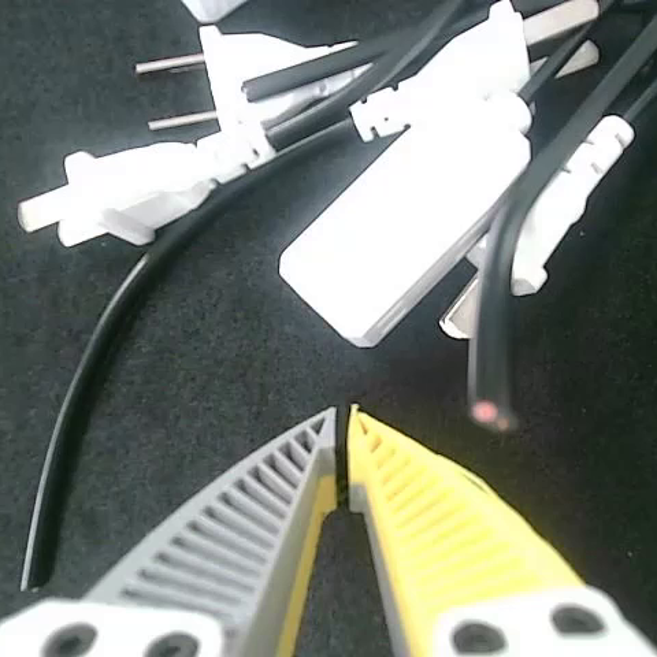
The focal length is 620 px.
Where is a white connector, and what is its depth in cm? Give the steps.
Pixel: (485, 62)
Opposite edges: (456, 38), (495, 92)
Size in pixels = sqrt((495 - 456)^2 + (92 - 38)^2) = 67 px
Real size: about 1.4 cm
Depth = focal length * real size / size in pixels = 620 * 1.4 / 67 = 13.0 cm
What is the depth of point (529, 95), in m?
0.12
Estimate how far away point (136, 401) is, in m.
0.14
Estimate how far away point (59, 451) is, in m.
0.14
